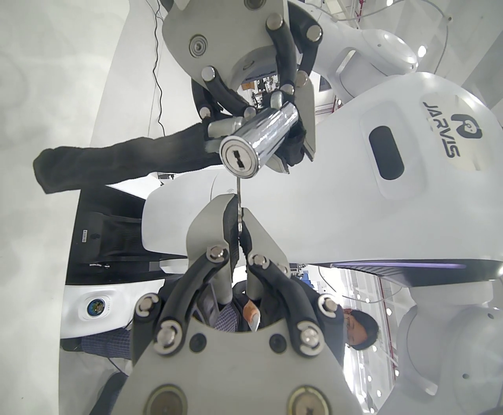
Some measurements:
width across the chrome lock cylinder at <263, 135> ... 1.8 centimeters
